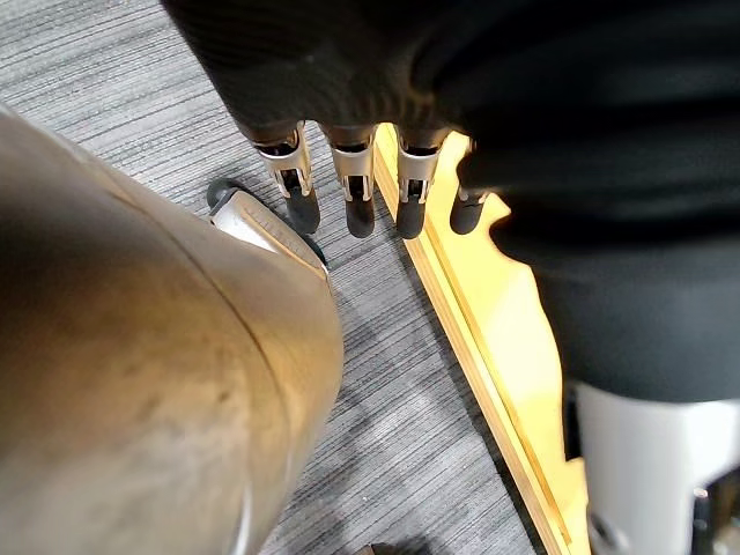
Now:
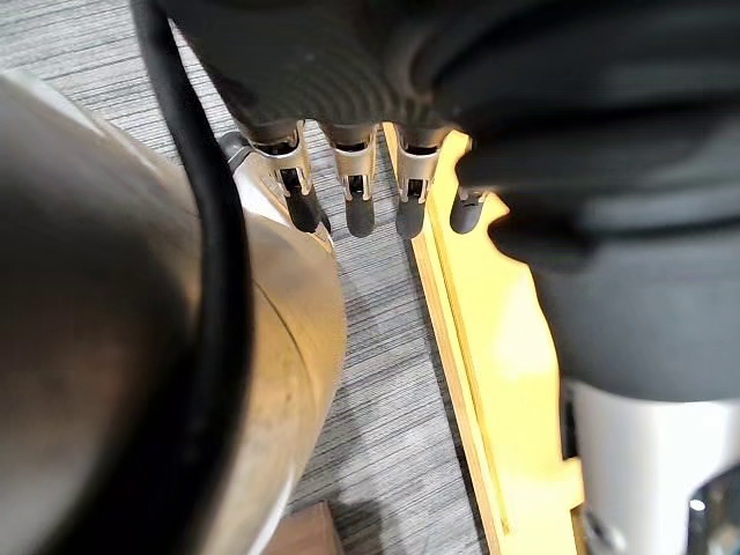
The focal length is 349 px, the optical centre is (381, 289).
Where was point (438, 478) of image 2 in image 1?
[483, 499]
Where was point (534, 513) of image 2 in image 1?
hidden
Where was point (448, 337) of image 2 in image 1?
[465, 345]
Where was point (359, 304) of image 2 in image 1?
[366, 330]
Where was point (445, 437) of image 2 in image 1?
[481, 454]
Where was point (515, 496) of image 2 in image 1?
[569, 504]
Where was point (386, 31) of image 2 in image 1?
on the gripper
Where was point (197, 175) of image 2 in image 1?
moved
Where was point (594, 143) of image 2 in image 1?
on the gripper
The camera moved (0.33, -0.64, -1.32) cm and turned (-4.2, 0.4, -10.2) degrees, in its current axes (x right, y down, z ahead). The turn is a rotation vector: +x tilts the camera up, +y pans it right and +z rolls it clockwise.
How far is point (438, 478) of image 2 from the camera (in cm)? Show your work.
Match in image 1: (483, 499)
Lens distortion: small
Corrected for the turn = (483, 499) rotated by (4.2, -0.4, 10.2) degrees = (441, 479)
Disparity in x = 441 − 438 = 3 px, too small to triangulate
Depth ≈ 69.0 cm
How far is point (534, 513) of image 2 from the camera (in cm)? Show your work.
Match in image 1: hidden, so can't triangulate
Depth ≈ 49.7 cm
